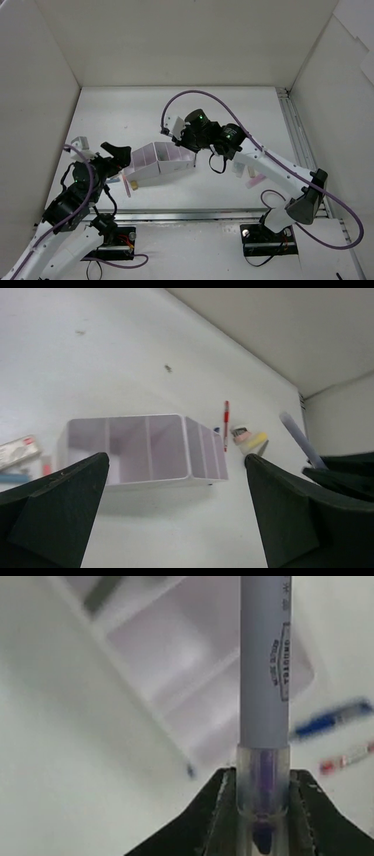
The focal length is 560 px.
Input: Tell me whether the point at (174, 610) is closer to the camera than the point at (313, 817).
Options: Yes | No
Output: No
Input: Tell me whether the point at (304, 853) is closer to the camera than the point at (67, 801).
Options: Yes | No
Output: Yes
Input: Tell me whether the point at (292, 804) is closer to the camera than the point at (189, 659).
Options: No | Yes
Output: Yes
